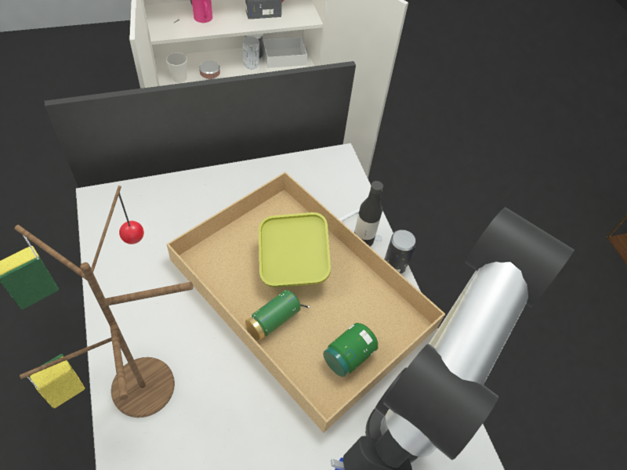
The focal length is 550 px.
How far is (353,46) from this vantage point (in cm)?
213.8

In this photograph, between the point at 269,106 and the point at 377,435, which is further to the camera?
the point at 269,106

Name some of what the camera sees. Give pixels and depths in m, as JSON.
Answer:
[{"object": "sponge", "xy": [57, 382], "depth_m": 1.002}, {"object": "jar", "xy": [273, 314], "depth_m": 1.317}, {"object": "tray", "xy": [294, 250], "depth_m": 1.410}]

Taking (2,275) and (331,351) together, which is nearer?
(2,275)

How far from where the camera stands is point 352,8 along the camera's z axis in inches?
79.96

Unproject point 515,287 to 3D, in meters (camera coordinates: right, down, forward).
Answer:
(0.279, 0.072, 0.760)

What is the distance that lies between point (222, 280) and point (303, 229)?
0.252m

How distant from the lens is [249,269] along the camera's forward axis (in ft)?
4.792

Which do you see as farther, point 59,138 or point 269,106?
point 269,106

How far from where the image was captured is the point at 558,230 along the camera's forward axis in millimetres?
2609

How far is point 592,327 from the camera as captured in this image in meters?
2.311

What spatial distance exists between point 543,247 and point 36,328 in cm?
197.8

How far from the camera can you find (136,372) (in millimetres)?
1170

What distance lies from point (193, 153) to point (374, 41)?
32.84 inches

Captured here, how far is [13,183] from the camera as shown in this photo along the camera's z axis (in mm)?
2533

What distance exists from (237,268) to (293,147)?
54.6 cm

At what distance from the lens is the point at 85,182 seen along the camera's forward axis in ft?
5.522

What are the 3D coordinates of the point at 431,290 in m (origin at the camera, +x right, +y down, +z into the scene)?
(0.507, 0.238, 2.361)
